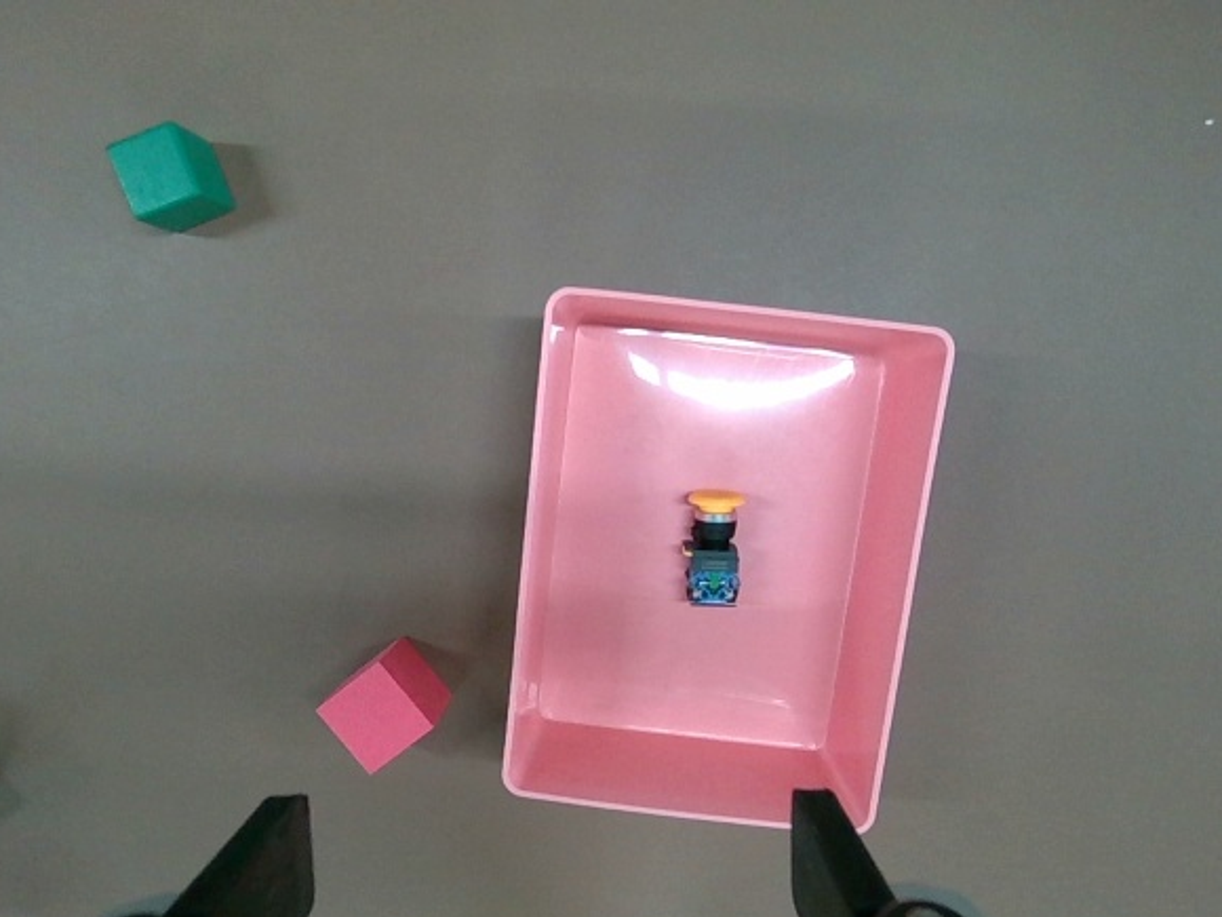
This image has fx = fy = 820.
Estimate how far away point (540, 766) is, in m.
0.555
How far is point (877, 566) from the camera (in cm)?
54.7
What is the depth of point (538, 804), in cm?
63.1
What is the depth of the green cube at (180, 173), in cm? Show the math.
Actual size ≈ 6.4 cm
Endpoints: (127, 196), (217, 158)
Size in the image = √((217 − 127)² + (196 − 158)²) = 98 px
Distance from the camera = focal length × actual size ÷ size in the image = 820 × 6.4 ÷ 98 = 53.6 cm
